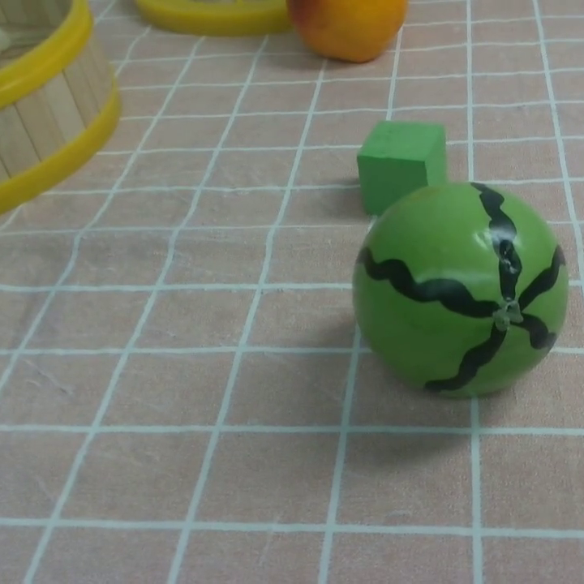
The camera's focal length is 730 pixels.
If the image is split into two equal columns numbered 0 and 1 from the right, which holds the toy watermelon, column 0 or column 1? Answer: Column 0.
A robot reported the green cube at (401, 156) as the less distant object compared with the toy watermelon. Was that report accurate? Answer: No.
